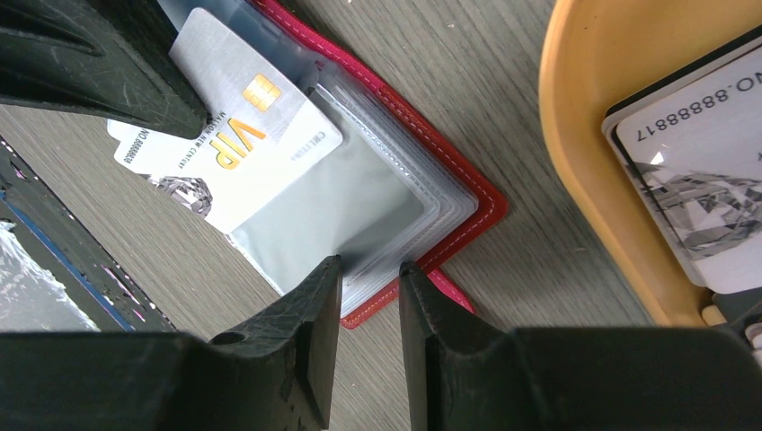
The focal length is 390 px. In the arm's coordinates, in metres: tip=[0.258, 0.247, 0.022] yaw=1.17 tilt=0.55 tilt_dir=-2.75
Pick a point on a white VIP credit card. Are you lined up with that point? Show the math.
White VIP credit card: pixel (229, 153)
Where the gripper would land: (368, 267)
Error right in the picture ≈ -0.052 m
Error up in the picture ≈ 0.041 m
Picture right, in the arm's axes = (cos(yaw), sin(yaw)) = (cos(1.17), sin(1.17)) = (0.390, 0.921)
Picture up, in the arm's axes = (-sin(yaw), cos(yaw)) = (-0.921, 0.390)
Move = error right × picture right + error up × picture up = -0.052 × (0.390, 0.921) + 0.041 × (-0.921, 0.390) = (-0.058, -0.032) m
Goal = tip + move = (0.258, 0.247) + (-0.058, -0.032) = (0.200, 0.215) m
Distance to move = √((-0.058)² + (-0.032)²) = 0.066 m
Lined up (within 0.02 m)? 0.066 ≥ 0.02, so no
